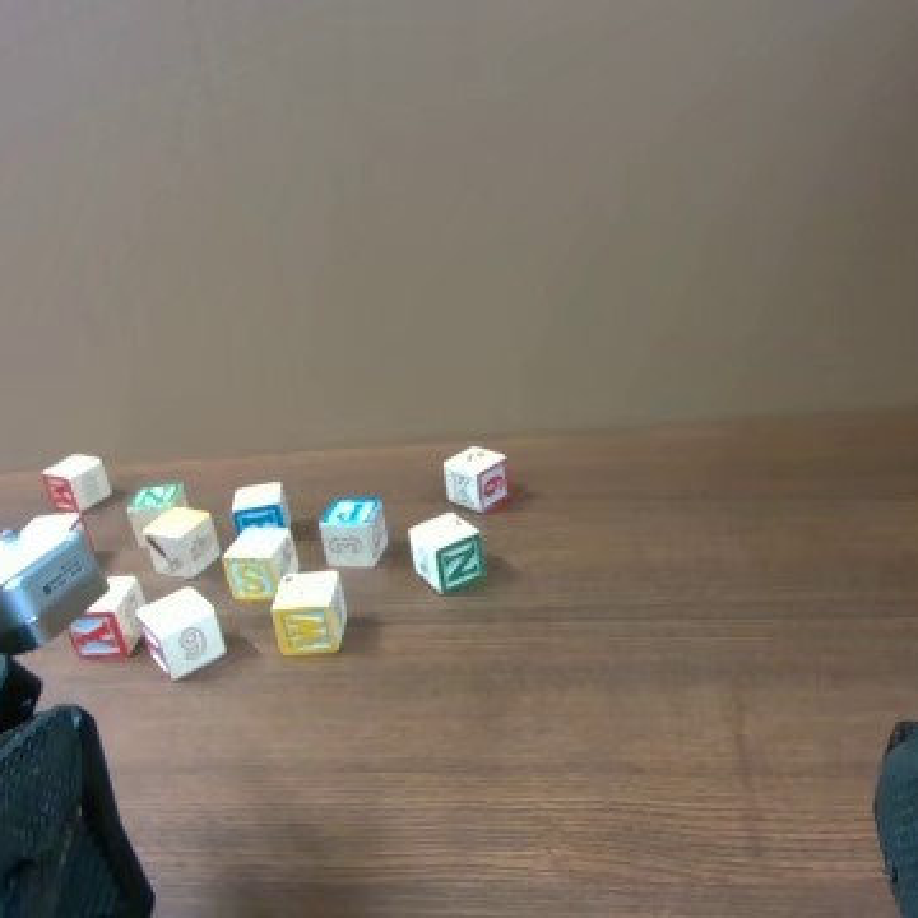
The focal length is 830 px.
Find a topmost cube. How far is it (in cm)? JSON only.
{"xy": [478, 470], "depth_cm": 52.5}
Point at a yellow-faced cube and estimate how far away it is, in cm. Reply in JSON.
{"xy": [309, 608], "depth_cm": 40.8}
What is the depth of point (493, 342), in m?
0.613
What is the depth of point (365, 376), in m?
0.631
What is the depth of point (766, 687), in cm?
36.5
